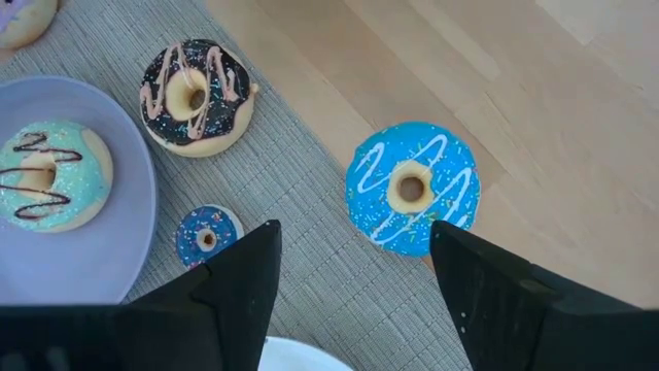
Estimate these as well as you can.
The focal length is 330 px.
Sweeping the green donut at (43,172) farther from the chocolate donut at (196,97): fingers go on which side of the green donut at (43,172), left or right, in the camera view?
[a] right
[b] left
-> a
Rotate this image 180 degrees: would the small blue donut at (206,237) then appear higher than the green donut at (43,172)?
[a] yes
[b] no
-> a
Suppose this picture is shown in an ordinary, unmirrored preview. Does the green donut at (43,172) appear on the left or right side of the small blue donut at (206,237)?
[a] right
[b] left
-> b
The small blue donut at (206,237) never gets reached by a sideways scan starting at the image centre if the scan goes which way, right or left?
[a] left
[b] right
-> b
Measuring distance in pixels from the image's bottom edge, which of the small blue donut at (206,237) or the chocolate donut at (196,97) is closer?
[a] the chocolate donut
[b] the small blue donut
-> b
